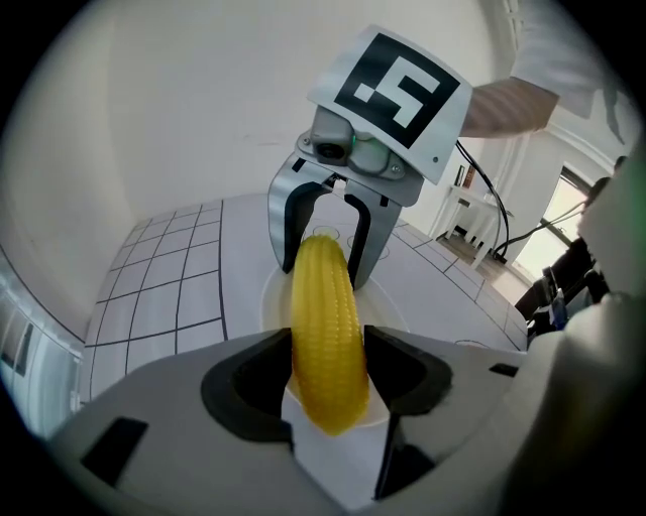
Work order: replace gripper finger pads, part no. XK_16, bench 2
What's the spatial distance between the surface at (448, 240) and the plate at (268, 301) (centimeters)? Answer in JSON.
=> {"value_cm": 224.1}
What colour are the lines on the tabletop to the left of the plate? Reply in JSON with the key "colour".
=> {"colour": "black"}
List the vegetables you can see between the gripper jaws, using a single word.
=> Corn
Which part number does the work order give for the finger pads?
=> Part no. XK_16
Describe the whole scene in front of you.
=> Your gripper's dark-tipped jaws are at an elongated yellow object, with a second gripper at its far end. That other gripper carries a black-and-white square marker, and a person's arm is visible behind it. Below is a pale surface with a grid of dark lines, and a white table and a bright window or doorway are in the background on the right.
